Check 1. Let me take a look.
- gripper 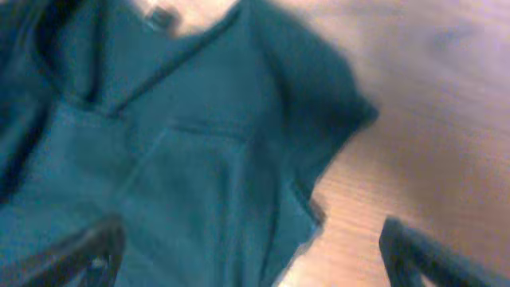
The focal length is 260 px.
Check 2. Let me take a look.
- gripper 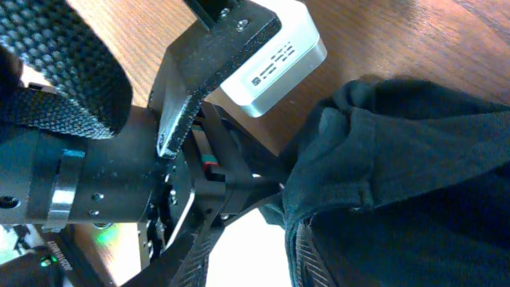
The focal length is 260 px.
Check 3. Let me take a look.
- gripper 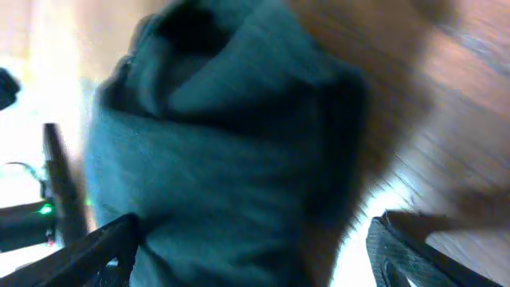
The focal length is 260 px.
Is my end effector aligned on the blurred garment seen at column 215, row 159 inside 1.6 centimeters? No.
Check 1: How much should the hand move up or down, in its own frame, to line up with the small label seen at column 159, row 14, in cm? Jog 8.0 centimeters up.
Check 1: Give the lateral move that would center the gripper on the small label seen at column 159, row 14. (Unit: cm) About 9.3 centimeters left.
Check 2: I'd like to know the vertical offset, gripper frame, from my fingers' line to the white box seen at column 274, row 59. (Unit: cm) I'd say 5.9 centimeters up.
